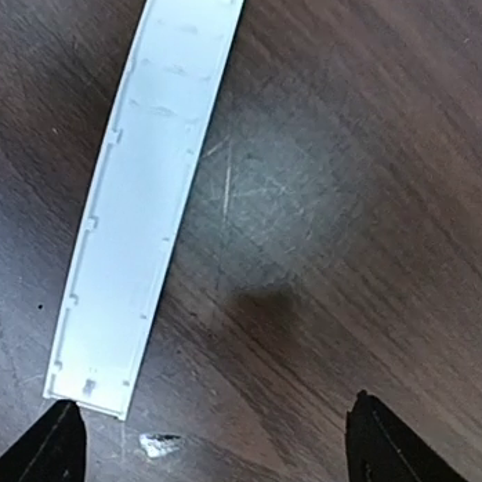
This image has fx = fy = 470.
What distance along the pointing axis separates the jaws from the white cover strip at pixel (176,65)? ~81 mm
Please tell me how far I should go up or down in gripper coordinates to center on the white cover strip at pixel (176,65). up: 61 mm
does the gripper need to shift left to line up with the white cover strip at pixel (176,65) yes
